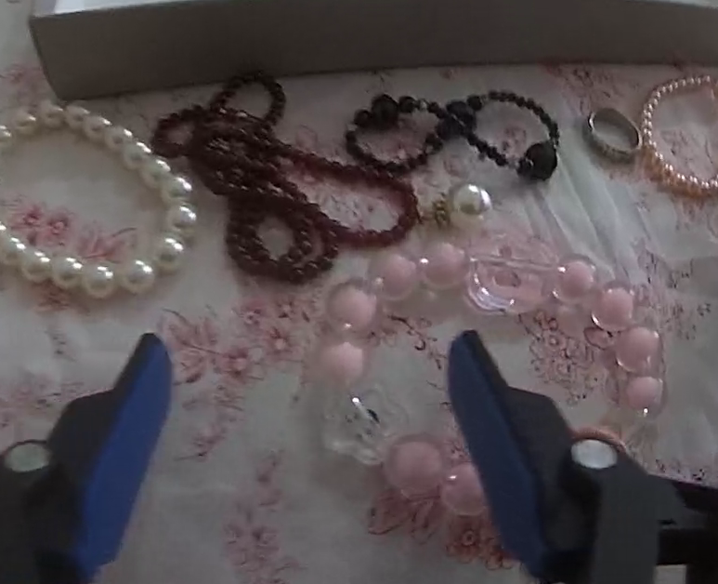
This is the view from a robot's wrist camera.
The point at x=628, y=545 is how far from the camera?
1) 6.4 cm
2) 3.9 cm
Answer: 1) 6.4 cm
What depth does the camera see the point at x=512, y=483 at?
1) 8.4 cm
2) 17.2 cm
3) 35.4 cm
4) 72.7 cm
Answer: 1) 8.4 cm
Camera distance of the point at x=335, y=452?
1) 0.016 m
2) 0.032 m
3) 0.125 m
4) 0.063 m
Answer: 3) 0.125 m
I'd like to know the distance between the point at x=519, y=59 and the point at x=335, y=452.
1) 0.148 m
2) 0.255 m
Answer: 1) 0.148 m
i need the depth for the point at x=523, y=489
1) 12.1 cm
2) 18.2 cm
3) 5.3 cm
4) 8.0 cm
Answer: 4) 8.0 cm
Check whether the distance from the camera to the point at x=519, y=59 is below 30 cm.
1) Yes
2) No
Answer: 1) Yes
